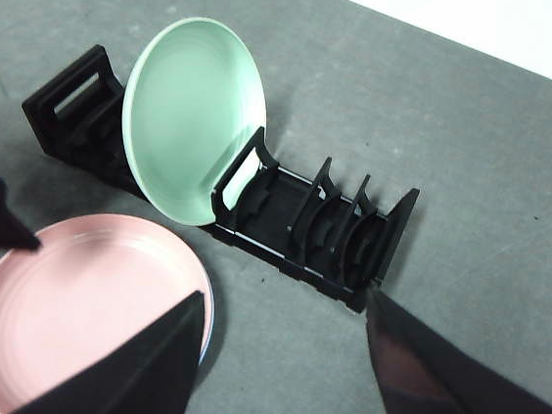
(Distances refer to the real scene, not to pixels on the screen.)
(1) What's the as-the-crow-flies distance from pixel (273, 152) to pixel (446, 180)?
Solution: ~22.4 cm.
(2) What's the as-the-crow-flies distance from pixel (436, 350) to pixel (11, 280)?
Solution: ~42.9 cm.
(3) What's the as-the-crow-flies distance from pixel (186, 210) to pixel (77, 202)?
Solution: ~13.9 cm.
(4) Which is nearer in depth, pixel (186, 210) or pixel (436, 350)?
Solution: Pixel (436, 350).
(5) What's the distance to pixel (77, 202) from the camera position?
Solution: ~49.0 cm.
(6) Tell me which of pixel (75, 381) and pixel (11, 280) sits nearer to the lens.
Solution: Pixel (75, 381).
